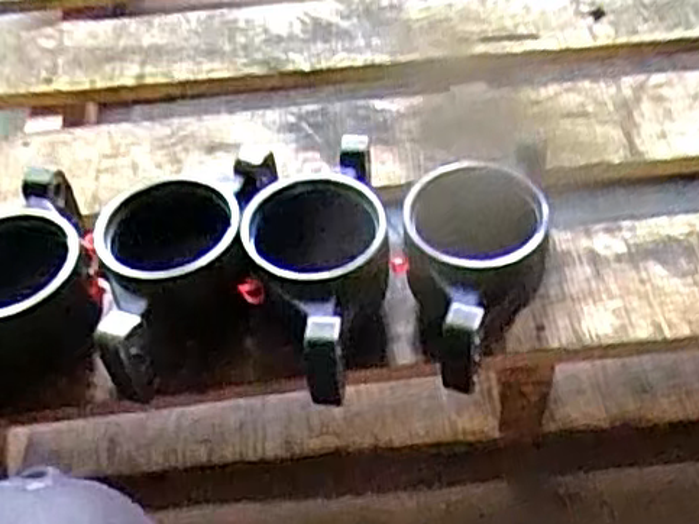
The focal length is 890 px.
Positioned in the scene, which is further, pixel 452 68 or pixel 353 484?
pixel 452 68

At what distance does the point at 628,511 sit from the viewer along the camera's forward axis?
0.771m

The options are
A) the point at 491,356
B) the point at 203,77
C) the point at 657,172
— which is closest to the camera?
the point at 491,356

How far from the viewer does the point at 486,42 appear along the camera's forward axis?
1.057 meters

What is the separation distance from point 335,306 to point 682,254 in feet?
1.116

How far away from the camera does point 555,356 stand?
0.754 meters

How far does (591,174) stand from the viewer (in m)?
0.902

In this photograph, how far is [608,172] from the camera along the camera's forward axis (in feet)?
2.965

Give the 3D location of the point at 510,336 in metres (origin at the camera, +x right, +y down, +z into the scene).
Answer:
(0.135, 0.062, 0.742)

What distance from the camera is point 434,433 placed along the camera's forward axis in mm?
813

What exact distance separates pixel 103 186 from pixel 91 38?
10.02 inches

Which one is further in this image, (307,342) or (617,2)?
(617,2)

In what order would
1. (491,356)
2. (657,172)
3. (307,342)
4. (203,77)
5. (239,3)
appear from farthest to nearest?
(239,3) > (203,77) > (657,172) > (491,356) > (307,342)

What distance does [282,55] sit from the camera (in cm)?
110.0

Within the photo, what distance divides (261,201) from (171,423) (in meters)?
0.222

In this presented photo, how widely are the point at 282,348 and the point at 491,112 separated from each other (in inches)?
15.70

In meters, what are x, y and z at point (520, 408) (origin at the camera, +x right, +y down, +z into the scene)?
(0.152, 0.131, 0.787)

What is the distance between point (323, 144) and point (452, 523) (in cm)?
42.3

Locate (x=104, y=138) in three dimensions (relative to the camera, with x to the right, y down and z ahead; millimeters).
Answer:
(-256, -130, 948)

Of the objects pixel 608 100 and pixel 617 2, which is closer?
pixel 608 100

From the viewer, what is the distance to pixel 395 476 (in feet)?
2.624

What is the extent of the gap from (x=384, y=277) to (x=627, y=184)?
35.8 centimetres

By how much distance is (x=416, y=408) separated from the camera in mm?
822
